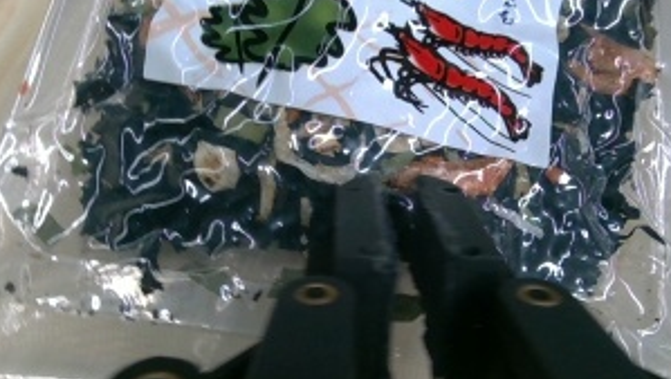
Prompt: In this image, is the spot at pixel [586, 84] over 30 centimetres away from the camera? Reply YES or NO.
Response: NO.

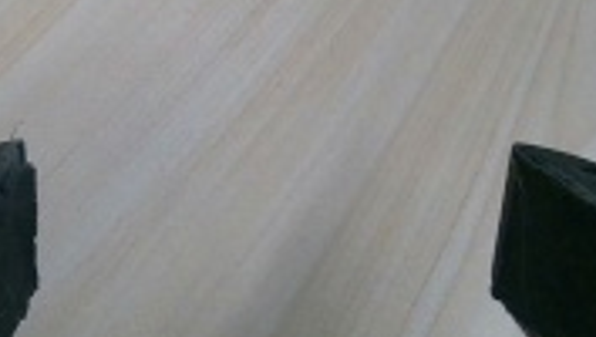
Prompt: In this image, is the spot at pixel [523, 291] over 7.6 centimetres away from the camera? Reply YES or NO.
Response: YES.

